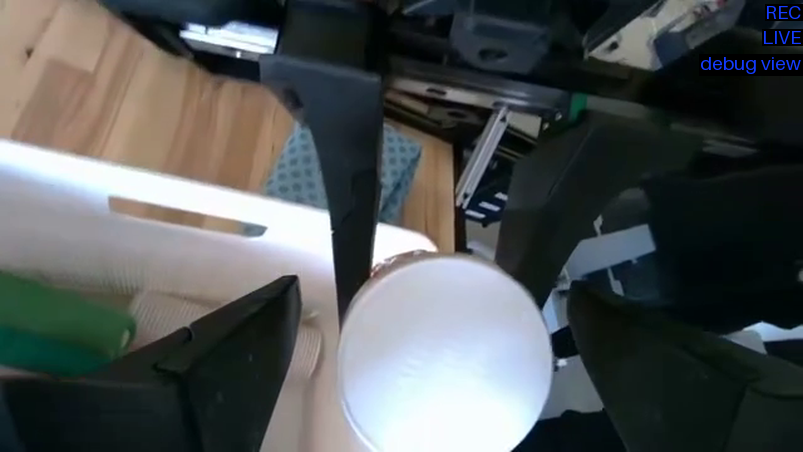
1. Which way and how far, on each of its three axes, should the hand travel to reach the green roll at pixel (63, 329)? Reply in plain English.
For the tool tip to get to the green roll at pixel (63, 329), move it 0.246 metres left, 0.104 metres down and 0.140 metres forward.
